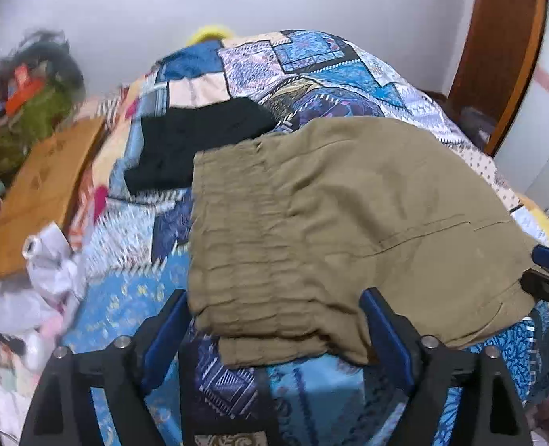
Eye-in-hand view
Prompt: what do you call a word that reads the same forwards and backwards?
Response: a palindrome

Prompt: Give me the range from the camera to the surface at (260, 236). Give it in centimeters.
Response: 12.5 cm or so.

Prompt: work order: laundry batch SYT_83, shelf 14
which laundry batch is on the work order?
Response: SYT_83

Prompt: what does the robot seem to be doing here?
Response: handling or folding a tan cloth item

Prompt: Please tell me the depth of the black folded garment at (195, 143) as seen from the camera. Give it in centimeters.
Response: Roughly 40.2 cm.

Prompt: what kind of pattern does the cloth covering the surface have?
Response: it has a patchwork look with mostly blue and white patches, some of them floral or paisley.

Prompt: Depth to the blue patchwork bedspread at (314, 401), please. Give it in centimeters.
Response: 9.0 cm from the camera.

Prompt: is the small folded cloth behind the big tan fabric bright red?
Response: no, it's black

